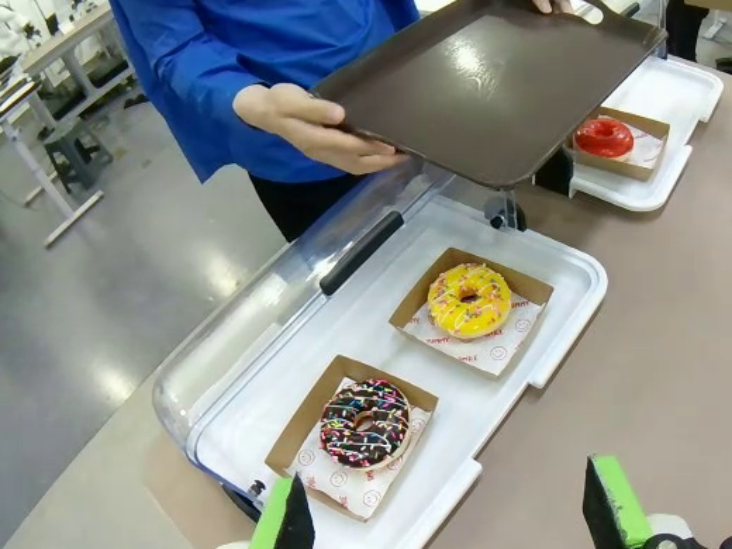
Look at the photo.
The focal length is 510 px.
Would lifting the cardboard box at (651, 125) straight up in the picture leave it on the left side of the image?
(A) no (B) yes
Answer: (A) no
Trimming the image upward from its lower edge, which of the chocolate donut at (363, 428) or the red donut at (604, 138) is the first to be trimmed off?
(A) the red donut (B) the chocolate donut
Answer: (B) the chocolate donut
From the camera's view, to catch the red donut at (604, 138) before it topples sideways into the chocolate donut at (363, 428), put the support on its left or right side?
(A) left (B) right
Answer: (A) left
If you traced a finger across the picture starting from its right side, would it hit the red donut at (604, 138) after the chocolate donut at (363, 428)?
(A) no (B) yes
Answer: (A) no
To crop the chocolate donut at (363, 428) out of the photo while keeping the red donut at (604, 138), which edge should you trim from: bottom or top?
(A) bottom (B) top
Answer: (A) bottom
